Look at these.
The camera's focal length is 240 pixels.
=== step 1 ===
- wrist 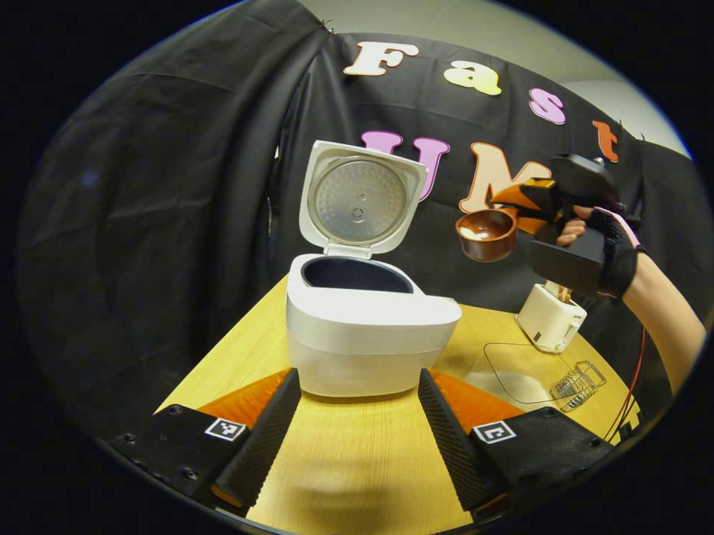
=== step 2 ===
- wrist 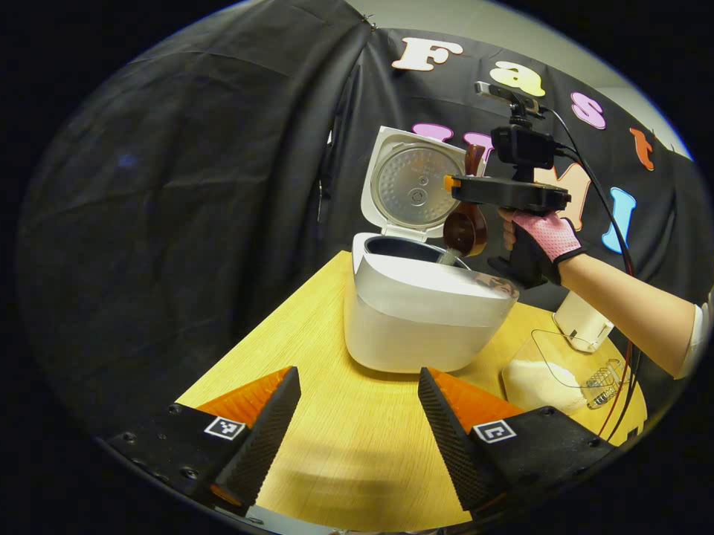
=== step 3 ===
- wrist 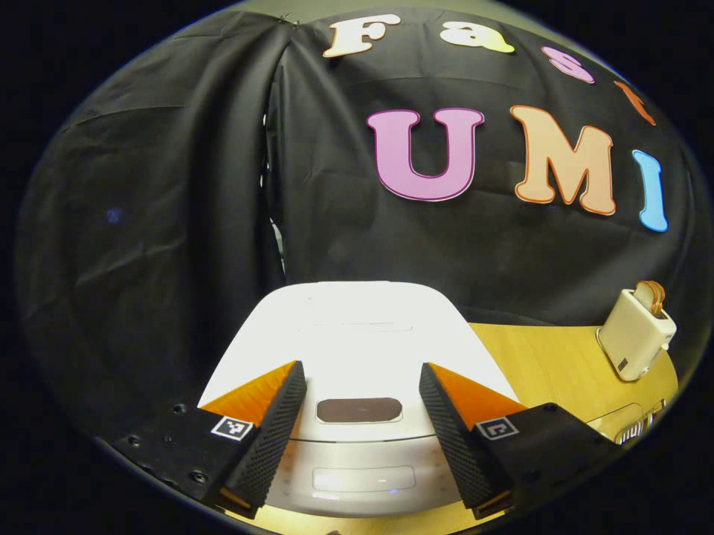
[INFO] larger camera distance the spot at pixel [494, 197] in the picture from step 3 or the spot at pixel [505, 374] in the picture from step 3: spot at pixel [494, 197] in the picture from step 3
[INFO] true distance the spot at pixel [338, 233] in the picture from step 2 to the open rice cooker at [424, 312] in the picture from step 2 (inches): 25.4
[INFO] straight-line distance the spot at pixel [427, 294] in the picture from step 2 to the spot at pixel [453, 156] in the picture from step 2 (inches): 13.0
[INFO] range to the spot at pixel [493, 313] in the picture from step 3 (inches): 22.5
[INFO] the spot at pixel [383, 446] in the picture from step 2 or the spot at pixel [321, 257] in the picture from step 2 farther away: spot at pixel [321, 257] in the picture from step 2
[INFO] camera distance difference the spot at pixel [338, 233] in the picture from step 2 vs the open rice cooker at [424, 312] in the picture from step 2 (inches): 23.6
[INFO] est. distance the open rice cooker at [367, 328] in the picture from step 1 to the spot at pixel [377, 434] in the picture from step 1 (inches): 7.0
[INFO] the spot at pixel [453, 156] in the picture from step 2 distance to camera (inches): 15.0
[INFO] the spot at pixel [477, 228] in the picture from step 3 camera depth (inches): 20.0
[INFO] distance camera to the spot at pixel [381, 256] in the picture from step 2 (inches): 10.4
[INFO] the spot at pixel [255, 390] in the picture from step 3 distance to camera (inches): 4.0
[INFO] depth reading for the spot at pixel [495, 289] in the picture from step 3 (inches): 21.5
